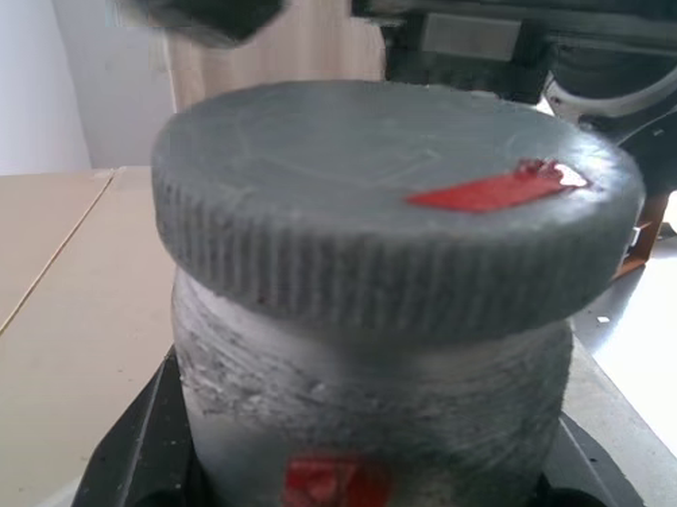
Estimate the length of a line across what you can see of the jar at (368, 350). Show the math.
True span ≈ 4.5 cm
Edges: (176, 348), (571, 353)
Span in the image = √((571 − 176)² + (353 − 348)²) = 395 px
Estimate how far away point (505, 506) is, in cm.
6.1
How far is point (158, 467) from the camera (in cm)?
6.1
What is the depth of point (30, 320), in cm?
39.3
